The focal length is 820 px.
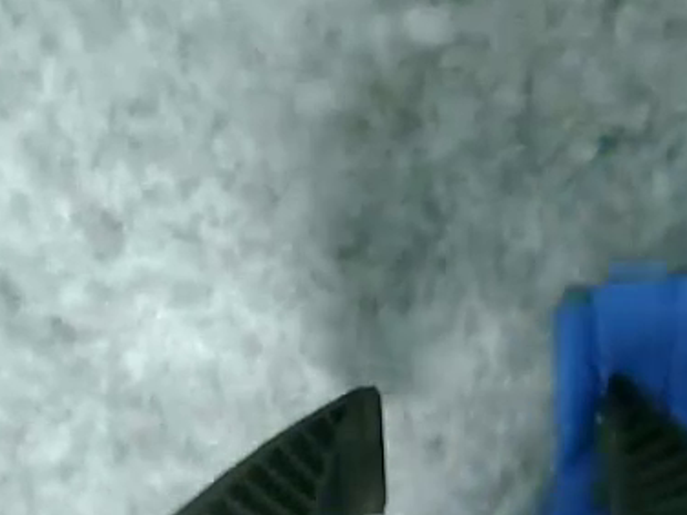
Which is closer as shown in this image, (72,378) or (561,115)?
(561,115)

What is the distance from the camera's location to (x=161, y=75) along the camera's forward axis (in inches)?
4.38

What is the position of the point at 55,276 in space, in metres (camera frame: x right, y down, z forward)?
(-0.041, 0.003, 0.124)

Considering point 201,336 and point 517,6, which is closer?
point 517,6

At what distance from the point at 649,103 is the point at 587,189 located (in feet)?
0.046

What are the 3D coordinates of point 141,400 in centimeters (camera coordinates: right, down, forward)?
(-3.1, 2.2, 13.1)

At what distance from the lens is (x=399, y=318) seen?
0.402ft

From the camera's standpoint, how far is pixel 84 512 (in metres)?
0.140

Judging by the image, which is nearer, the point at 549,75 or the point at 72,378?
the point at 549,75

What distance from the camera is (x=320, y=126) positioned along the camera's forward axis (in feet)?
0.368

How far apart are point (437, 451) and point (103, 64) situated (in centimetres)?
7.5

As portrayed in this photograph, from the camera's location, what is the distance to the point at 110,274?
123 mm

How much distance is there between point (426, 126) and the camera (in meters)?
0.111

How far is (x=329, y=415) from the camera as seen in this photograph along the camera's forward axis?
115mm

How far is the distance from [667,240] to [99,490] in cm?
9.7

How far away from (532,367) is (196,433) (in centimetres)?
5.4

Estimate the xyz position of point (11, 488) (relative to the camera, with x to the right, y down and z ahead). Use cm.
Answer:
(-5.3, 3.7, 13.9)

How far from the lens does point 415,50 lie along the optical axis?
0.352 ft

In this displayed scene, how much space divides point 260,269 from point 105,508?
0.167 feet

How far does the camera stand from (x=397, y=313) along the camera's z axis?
0.402 ft
